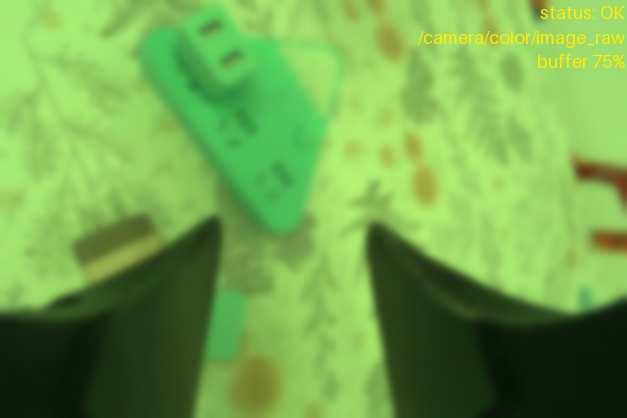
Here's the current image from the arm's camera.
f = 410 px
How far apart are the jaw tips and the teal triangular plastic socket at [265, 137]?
Approximately 13cm

